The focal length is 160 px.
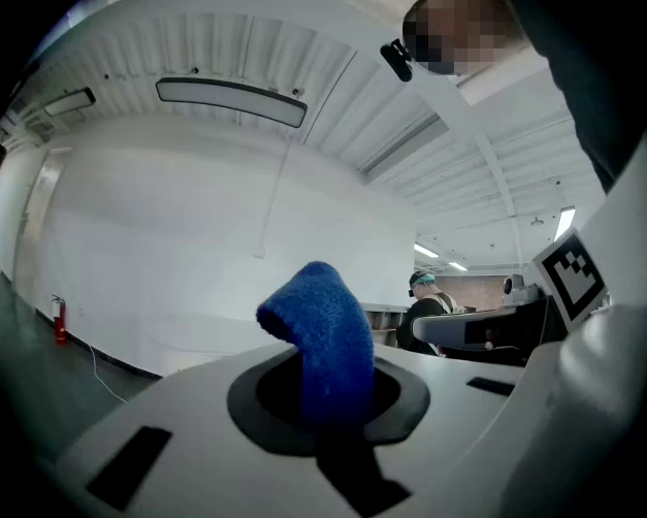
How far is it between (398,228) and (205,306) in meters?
2.25

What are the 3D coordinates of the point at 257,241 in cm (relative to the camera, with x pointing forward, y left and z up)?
(122.5, 54.5, 14.2)

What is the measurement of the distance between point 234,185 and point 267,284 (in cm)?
90.3

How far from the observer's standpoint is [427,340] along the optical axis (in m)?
0.13

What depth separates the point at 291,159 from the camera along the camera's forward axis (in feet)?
4.53

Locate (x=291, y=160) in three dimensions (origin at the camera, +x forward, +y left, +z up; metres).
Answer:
(1.379, 0.315, 0.979)

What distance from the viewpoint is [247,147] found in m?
1.21

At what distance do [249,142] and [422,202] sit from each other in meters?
2.22

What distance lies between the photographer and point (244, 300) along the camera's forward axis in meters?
1.15

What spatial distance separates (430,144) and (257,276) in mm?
1838

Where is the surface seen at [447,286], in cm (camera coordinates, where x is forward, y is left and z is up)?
(412.9, -391.4, -85.6)

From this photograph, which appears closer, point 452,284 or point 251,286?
point 251,286

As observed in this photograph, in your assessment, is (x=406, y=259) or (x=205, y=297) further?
(x=406, y=259)

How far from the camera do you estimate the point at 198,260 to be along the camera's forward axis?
1024mm

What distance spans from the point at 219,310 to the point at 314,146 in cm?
182.3

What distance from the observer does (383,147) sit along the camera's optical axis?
130.9 cm

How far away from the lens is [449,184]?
55.76 inches

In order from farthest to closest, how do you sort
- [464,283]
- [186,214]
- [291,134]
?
[464,283], [291,134], [186,214]

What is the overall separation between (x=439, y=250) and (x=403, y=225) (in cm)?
181.6

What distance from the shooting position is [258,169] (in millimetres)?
1250

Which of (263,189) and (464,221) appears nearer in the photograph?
(263,189)

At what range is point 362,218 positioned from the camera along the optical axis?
5.498 ft

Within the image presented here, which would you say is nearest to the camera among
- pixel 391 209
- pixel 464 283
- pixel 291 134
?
pixel 291 134
